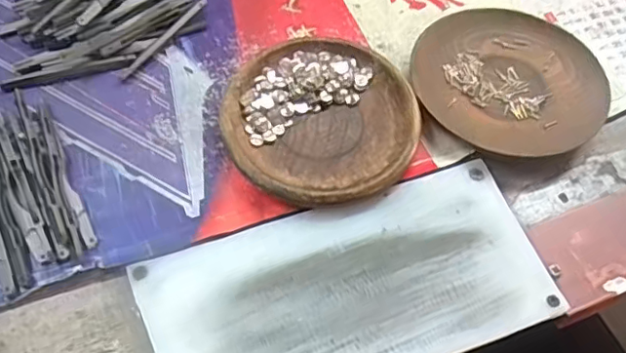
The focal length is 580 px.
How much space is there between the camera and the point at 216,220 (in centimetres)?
30.6

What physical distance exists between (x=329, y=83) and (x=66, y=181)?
15.9cm

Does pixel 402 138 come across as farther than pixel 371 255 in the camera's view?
Yes

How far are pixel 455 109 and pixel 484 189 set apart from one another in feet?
0.18

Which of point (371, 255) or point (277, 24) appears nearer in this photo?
point (371, 255)

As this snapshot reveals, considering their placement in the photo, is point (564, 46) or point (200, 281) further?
point (564, 46)

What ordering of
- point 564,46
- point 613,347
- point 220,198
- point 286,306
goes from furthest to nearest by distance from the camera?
1. point 613,347
2. point 564,46
3. point 220,198
4. point 286,306

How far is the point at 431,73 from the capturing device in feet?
1.17

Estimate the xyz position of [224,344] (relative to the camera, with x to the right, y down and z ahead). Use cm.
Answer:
(-4.1, 7.9, 26.9)

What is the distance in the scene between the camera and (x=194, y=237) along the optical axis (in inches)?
11.84

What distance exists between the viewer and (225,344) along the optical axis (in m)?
0.27

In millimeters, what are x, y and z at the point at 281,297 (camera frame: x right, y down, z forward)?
(-16, 59, 282)

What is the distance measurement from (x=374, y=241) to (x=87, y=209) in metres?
0.15

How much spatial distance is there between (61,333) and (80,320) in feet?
0.03

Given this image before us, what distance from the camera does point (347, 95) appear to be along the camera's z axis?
348 mm

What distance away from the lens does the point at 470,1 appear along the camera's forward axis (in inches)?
16.04

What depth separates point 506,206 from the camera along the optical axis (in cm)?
31.4

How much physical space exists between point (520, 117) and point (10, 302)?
29.7 cm

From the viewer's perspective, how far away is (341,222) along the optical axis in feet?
1.00

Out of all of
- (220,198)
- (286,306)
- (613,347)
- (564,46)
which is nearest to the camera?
(286,306)

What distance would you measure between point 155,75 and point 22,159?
0.303 ft

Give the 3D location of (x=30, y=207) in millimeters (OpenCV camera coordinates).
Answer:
(-148, 16, 302)

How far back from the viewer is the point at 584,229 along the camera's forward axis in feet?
1.04
